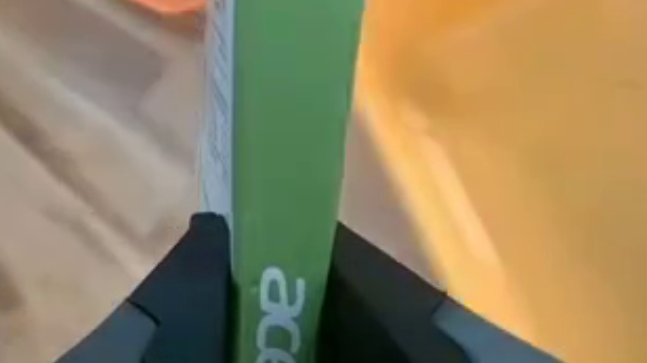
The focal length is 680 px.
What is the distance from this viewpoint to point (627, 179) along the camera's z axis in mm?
264

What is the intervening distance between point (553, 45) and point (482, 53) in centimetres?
2.7

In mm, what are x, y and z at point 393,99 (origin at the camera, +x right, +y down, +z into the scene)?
(28, -35, 296)

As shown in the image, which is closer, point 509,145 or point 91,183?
point 509,145

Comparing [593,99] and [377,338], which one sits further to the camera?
[593,99]

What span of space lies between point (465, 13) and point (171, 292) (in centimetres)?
24.1

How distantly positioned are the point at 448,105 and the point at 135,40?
0.571 feet

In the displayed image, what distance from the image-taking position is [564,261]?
264 mm

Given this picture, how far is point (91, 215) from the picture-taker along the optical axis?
0.339 metres

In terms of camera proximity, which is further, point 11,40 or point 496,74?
point 11,40

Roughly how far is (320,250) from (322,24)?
1.04 inches

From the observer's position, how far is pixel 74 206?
1.130 ft

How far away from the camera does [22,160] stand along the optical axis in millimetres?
366

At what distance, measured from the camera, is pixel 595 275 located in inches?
10.21

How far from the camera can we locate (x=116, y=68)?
36.1cm

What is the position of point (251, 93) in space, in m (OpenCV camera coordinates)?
(-0.008, -0.010, 0.073)

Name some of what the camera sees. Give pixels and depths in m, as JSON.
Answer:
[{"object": "box", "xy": [290, 141], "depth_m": 0.076}, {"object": "yellow bin", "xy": [574, 80], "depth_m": 0.279}]

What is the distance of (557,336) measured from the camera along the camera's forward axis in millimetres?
258
